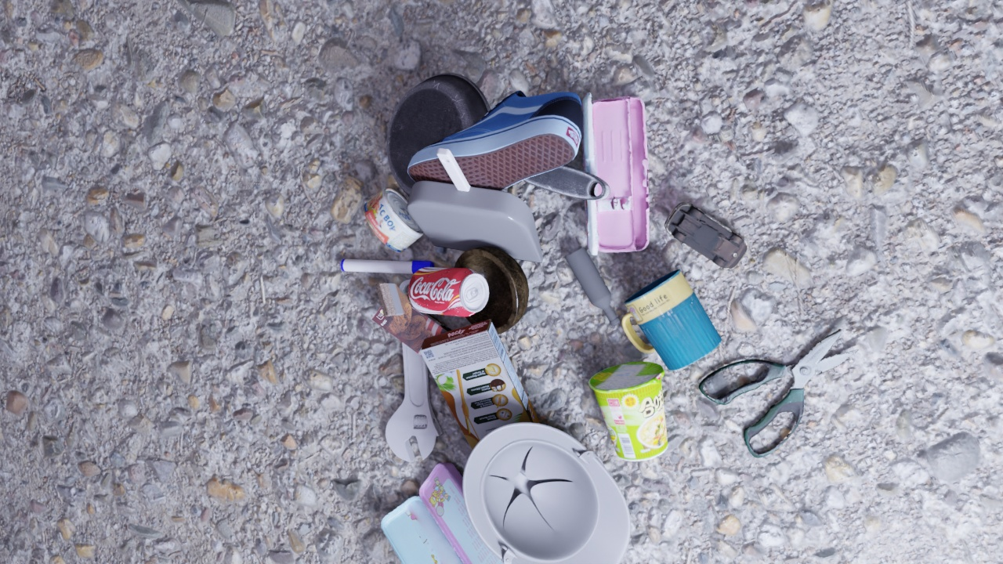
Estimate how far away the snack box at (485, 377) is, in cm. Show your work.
Edges: (453, 330), (499, 427)
Actual size ≈ 14.9 cm
Apparent size = √((499 − 453)² + (427 − 330)²) = 107 px
Focal length ≈ 720 px
Distance from the camera = focal length × actual size ÷ apparent size = 720 × 14.9 ÷ 107 = 100.3 cm
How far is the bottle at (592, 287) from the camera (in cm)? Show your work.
Edges: (573, 251), (616, 325)
Actual size ≈ 11.5 cm
Apparent size = √((616 − 573)² + (325 − 251)²) = 86 px
Distance from the camera = focal length × actual size ÷ apparent size = 720 × 11.5 ÷ 86 = 96.3 cm
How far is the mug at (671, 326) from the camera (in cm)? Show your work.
Edges: (644, 287), (690, 364)
Actual size ≈ 11.7 cm
Apparent size = √((690 − 644)² + (364 − 287)²) = 90 px
Distance from the camera = focal length × actual size ÷ apparent size = 720 × 11.7 ÷ 90 = 93.6 cm
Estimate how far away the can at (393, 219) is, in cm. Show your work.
Edges: (378, 194), (405, 249)
Actual size ≈ 8.5 cm
Apparent size = √((405 − 378)² + (249 − 194)²) = 61 px
Distance from the camera = focal length × actual size ÷ apparent size = 720 × 8.5 ÷ 61 = 100.3 cm
